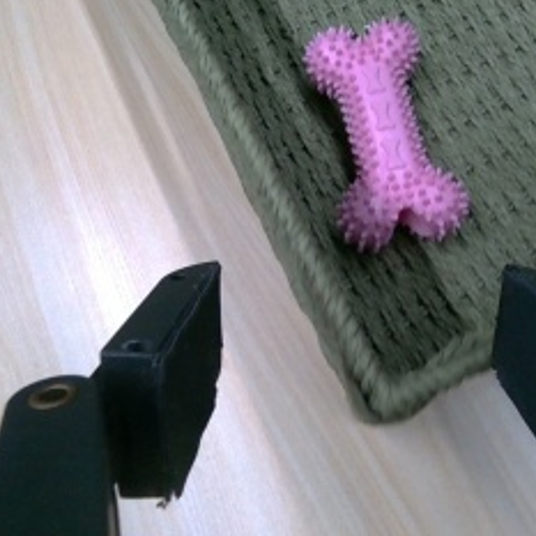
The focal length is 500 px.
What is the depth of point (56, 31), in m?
0.31
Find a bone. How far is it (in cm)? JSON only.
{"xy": [387, 132], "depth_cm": 22.8}
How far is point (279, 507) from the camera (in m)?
0.22
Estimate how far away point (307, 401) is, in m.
0.23
